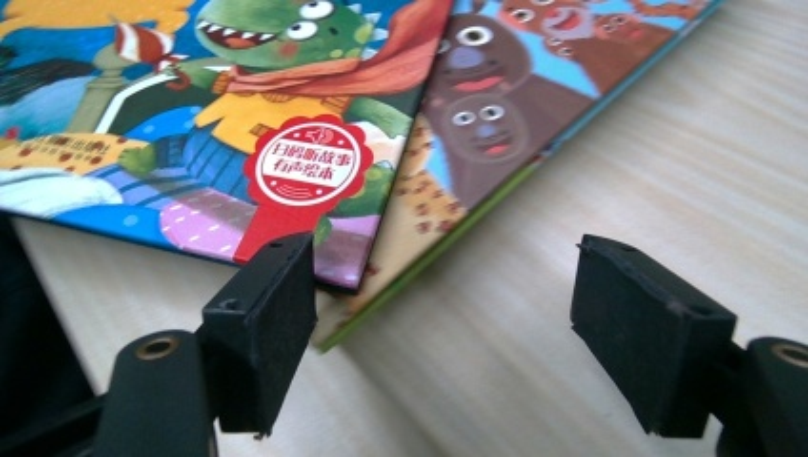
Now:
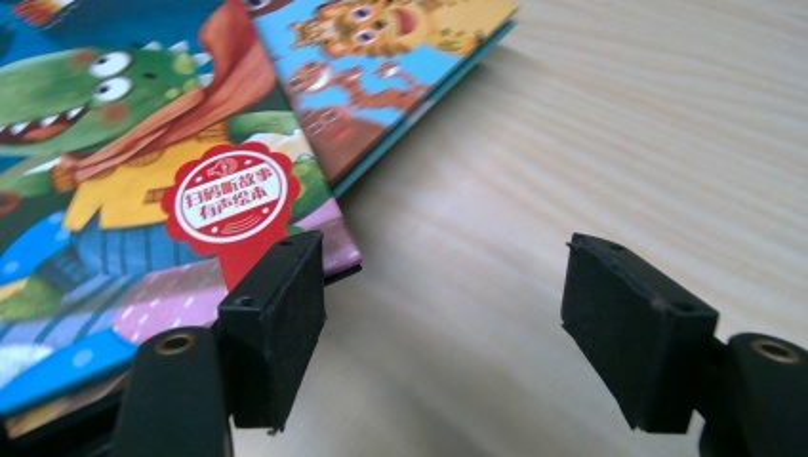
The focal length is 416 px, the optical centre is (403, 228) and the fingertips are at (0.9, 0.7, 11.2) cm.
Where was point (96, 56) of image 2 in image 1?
out of view
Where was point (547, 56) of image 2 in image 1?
[784, 1]
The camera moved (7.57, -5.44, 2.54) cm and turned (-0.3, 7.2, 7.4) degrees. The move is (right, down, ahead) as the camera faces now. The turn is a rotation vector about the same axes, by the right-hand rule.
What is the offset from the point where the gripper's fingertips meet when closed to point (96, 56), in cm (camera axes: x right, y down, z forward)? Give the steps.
Match in image 1: out of view, so can't triangulate
Depth ≈ 15.6 cm
Right of the camera ≈ -11.7 cm
Down from the camera ≈ -6.5 cm
From the fingertips = (right, down, depth) − fingertips = (-11.7, -6.5, 15.6) − (0.9, 0.7, 11.2) = (-12.6, -7.2, 4.4) cm
Between the fingers? no
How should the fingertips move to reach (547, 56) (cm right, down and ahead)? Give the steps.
Match in image 1: (784, 1)
Lens distortion: small
With the camera's turn undone = (784, 1) rotated by (0.3, -7.2, -7.4) degrees = (670, -20)
Parallax in x = 670 − 547 = 123 px
Pixels from centre = 670 − 403 = 267 px
Depth = (focal length × move right − pixels from centre × move ahead) ÷ parallax = (416 × 7.57 − 267 × 2.54) ÷ 123 = (3149.12 − 678.18) ÷ 123 = 2470.94 ÷ 123 = 20.1 cm
Right of the camera = (x − centre x) × depth ÷ focal length = (547 − 403) × 20.1 ÷ 416 = 7.0 cm
Down from the camera = (y − centre y) × depth ÷ focal length = (56 − 228) × 20.1 ÷ 416 = -8.3 cm
From the fingertips = (right, down, depth) − fingertips = (7.0, -8.3, 20.1) − (0.9, 0.7, 11.2) = (6.1, -9.0, 8.9) cm
Between the fingers? no
